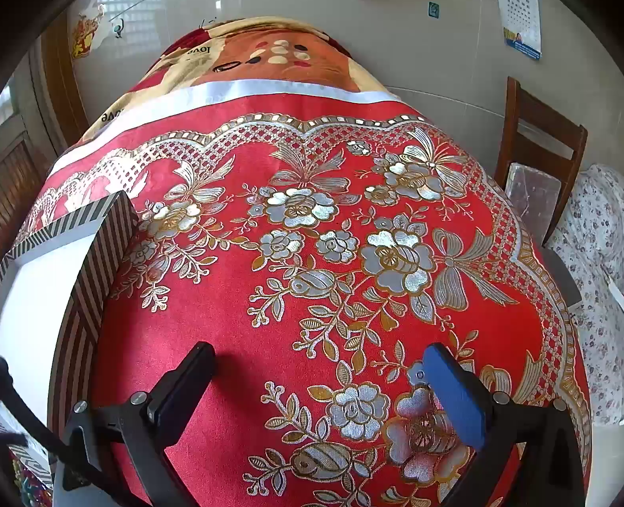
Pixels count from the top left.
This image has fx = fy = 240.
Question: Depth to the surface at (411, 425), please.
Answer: Roughly 8.4 centimetres.

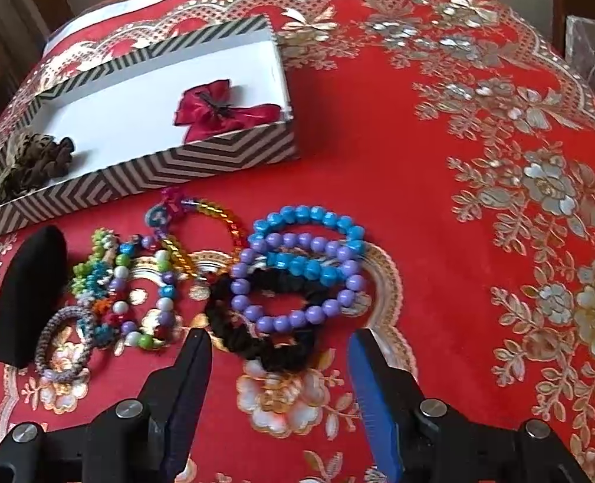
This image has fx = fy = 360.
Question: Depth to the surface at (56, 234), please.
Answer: Roughly 22.3 centimetres.

